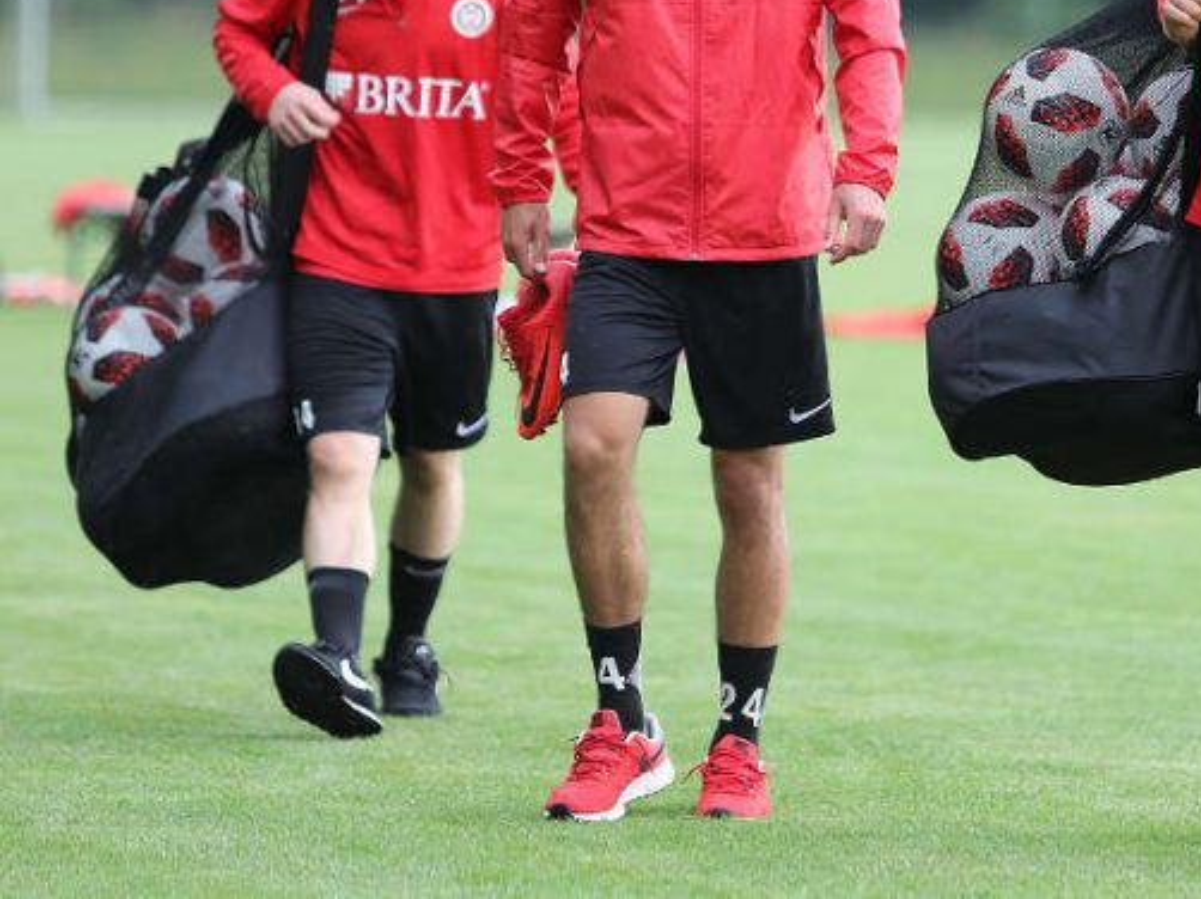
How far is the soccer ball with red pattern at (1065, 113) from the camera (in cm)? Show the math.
Endpoints: (1060, 46), (1061, 198)
Actual span ≈ 28.1 cm
Span in pixels = √((1061 - 1060)² + (198 - 46)²) = 152 px
Focal length ≈ 6540 px
Distance from the camera = focal length · actual span / span in pixels = 6540 · 28.1 / 152 = 1209.0 cm
